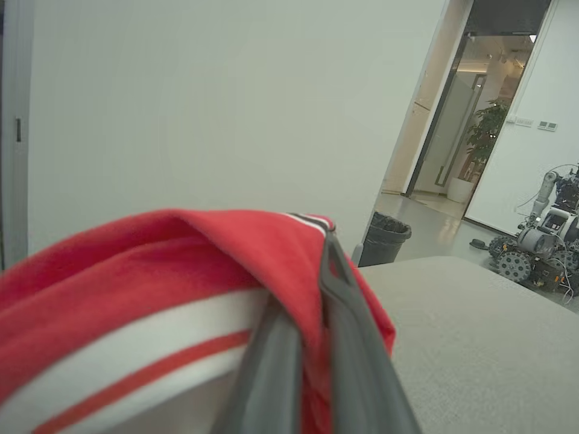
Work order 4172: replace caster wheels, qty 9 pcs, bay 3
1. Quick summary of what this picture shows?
A gripper is holding a red and white piece of fabric over a pale table, with a trash bin, a wheeled robot and a doorway in the background.
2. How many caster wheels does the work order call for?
9 pcs
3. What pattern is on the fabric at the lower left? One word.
Stripes
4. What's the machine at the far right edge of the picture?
It's a wheeled robot with an arm on top.
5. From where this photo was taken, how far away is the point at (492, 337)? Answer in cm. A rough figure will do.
44
